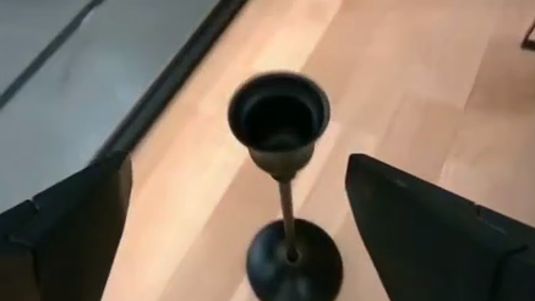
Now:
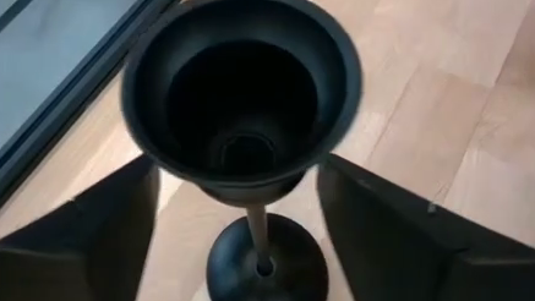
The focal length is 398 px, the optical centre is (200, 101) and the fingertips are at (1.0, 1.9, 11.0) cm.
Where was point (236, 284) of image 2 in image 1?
[273, 273]
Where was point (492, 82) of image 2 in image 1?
[463, 105]
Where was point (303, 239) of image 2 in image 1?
[321, 235]
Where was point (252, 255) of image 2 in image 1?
[283, 247]
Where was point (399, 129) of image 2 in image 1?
[391, 146]
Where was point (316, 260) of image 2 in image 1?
[332, 252]
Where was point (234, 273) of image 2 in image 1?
[270, 265]
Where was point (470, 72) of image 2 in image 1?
[444, 98]
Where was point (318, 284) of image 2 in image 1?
[333, 272]
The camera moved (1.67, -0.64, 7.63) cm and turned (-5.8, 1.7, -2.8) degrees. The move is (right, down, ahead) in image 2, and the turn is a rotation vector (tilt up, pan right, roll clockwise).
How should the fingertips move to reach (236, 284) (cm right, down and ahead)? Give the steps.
Same point in image 1: (273, 273)
Lens distortion: small
Without the rotation = (273, 273) rotated by (5.8, -1.7, 2.8) degrees = (251, 229)
Shift in y = 229 - 284 = -55 px
Pixels from centre = 229 - 101 = 128 px
Depth = (focal length * move down - pixels from centre * move ahead) / shift = (398 * (-0.64) - 128 * 7.63) / (-55) = (-254.72 - 976.64) / (-55) = -1231.36 / (-55) = 22.4 cm
Right of the camera = (x - centre x) * depth / focal length = (236 - 200) * 22.4 / 398 = 2.0 cm
Down from the camera = (y - centre y) * depth / focal length = (284 - 101) * 22.4 / 398 = 10.3 cm
Offset = (right, down, depth) - fingertips = (2.0, 10.3, 22.4) - (1.0, 1.9, 11.0) = (1.0, 8.4, 11.4) cm
Would the fingertips close on that exact spot? no
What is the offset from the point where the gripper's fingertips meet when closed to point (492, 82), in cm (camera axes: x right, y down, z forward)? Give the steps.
Same point in image 1: (463, 105)
Lens distortion: small
Without the rotation = (463, 105) rotated by (5.8, -1.7, 2.8) degrees = (447, 77)
Shift in x = 447 - 492 = -45 px
Pixels from centre = 447 - 200 = 247 px
Depth = (focal length * move right - pixels from centre * move ahead) / shift = (398 * 1.67 - 247 * 7.63) / (-45) = (664.66 - 1884.61) / (-45) = -1219.95 / (-45) = 27.1 cm
Right of the camera ~ 20.2 cm
Down from the camera ~ -1.3 cm
Offset = (right, down, depth) - fingertips = (20.2, -1.3, 27.1) - (1.0, 1.9, 11.0) = (19.2, -3.2, 16.1) cm
Would the fingertips close on that exact spot? no
